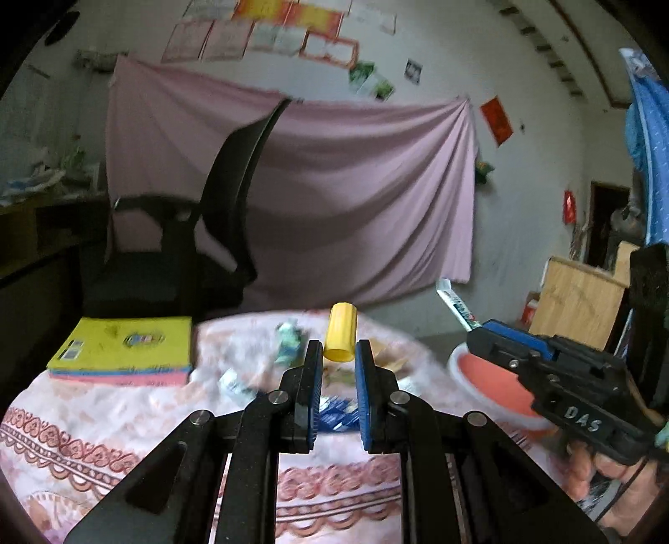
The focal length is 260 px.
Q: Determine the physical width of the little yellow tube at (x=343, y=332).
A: 1.5 cm
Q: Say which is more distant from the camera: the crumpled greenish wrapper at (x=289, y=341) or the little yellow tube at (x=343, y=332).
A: The crumpled greenish wrapper
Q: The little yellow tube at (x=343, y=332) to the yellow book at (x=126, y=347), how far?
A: 28.7 cm
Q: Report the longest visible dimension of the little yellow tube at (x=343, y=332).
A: 3.1 cm
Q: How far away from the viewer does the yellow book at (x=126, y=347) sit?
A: 22.9 cm
